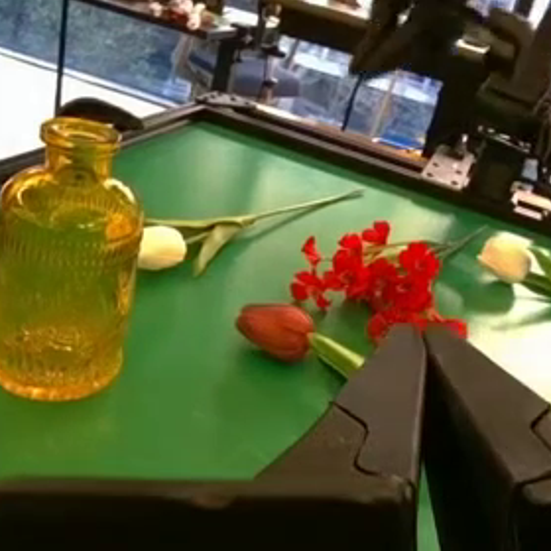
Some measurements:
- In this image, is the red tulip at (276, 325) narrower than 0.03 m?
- no
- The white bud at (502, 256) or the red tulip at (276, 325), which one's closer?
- Looks like the red tulip.
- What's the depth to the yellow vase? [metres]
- Roughly 0.281 m.
